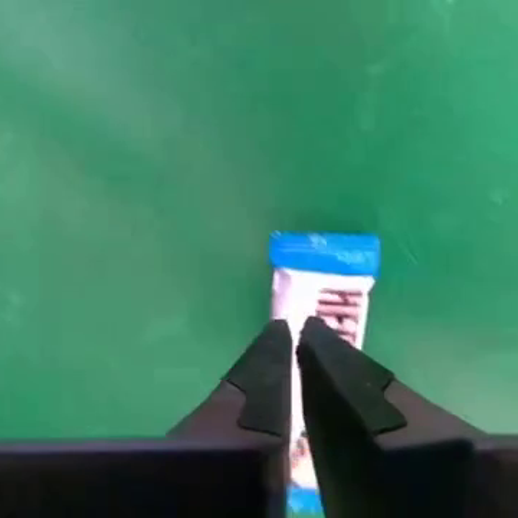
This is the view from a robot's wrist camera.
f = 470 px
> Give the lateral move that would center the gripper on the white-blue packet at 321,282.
It comes to 1.0cm to the right.
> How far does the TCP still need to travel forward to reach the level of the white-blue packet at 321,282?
About 3.6cm along the axis.
